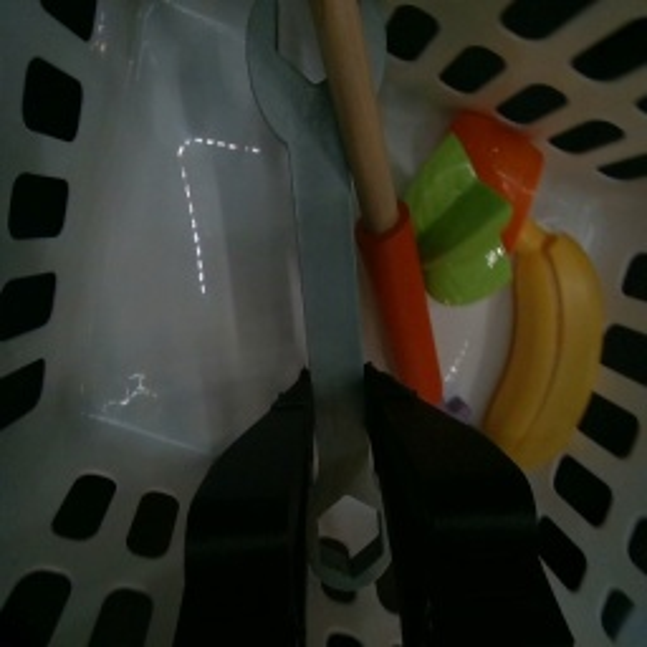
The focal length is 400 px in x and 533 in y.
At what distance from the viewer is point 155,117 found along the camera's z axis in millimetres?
152

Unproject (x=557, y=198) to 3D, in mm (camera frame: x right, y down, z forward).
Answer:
(103, -43, 175)

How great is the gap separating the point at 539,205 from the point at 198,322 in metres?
0.155

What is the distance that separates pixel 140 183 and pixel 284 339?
0.075 meters

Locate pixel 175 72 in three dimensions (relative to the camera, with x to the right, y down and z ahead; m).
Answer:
(-0.057, -0.073, 0.150)

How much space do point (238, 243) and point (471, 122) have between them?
99 millimetres

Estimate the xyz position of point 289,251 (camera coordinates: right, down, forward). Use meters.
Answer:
(-0.015, -0.024, 0.168)

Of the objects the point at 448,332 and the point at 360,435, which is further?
the point at 448,332

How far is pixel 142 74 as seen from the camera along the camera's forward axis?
149mm

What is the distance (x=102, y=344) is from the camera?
16.7 cm

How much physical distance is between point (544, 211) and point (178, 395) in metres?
0.175

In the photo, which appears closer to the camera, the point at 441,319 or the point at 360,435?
the point at 360,435

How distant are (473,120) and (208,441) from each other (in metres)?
0.152

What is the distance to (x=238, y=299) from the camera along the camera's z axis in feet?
0.557

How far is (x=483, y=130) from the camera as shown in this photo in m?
0.152

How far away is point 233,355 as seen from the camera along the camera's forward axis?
6.87 inches

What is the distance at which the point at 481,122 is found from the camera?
0.152 meters

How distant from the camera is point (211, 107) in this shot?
0.504 ft

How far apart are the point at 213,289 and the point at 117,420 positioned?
6.3 cm

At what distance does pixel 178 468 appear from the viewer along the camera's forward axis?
180 mm
